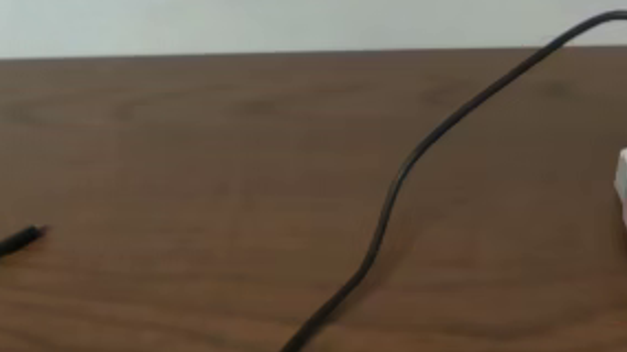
Estimate the true distance between the point at <350, 124> and the point at <546, 69>. 17.4 cm or so.
Less than 56 cm between the lens and the point at <326, 291>? Reply YES or NO. YES
Which has the larger distance to the camera, the point at <463, 284> or the point at <350, 124>? The farther one is the point at <350, 124>.
I need to know: is the point at <265, 12> over 33 cm from the camera? Reply YES or NO. YES
Tell me which of the point at <348, 346> and the point at <423, 214> is more distant from the lens. The point at <423, 214>, by depth.
Is it more than 100 cm from the camera to the point at <546, 69>? Reply YES or NO. NO
